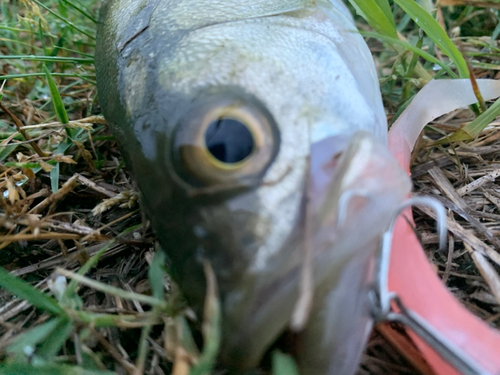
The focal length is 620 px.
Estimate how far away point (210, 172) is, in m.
0.09
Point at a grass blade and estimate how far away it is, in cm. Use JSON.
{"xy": [113, 289], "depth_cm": 9.5}
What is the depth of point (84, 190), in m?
0.14
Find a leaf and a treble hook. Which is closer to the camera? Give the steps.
Leaf: pixel (411, 49), depth ~ 12.5 cm
Treble hook: pixel (388, 243), depth ~ 9.1 cm
Compare the depths: 9.1 < 12.5
Answer: treble hook
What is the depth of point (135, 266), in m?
0.12
